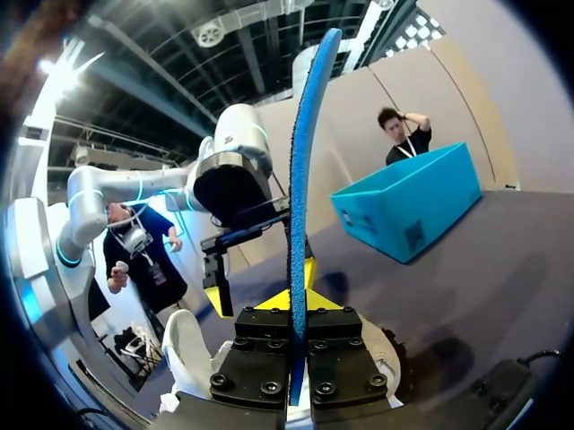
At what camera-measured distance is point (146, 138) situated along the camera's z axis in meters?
3.62

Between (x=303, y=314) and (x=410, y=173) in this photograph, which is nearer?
(x=303, y=314)

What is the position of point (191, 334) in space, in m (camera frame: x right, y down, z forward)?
(-0.088, 0.093, 0.114)

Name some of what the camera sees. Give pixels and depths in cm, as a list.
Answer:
- insole [302, 161]: 7.2 cm

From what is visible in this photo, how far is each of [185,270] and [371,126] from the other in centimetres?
241.1

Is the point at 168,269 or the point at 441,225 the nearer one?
the point at 441,225

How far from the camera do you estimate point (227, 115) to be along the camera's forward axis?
11.58 inches

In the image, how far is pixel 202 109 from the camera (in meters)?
4.31

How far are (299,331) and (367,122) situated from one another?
6.322 feet

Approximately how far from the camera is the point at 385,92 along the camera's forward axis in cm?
143.9

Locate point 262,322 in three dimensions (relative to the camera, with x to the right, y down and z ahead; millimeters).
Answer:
(-17, 45, 73)

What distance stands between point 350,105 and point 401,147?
2.222ft

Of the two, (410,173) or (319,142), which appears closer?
(410,173)

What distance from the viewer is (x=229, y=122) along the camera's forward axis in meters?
0.28

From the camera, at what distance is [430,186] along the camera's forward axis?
0.28m

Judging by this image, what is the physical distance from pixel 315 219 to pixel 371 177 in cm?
105.2

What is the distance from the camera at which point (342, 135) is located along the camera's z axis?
167.9cm

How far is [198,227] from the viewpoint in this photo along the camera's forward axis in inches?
75.22
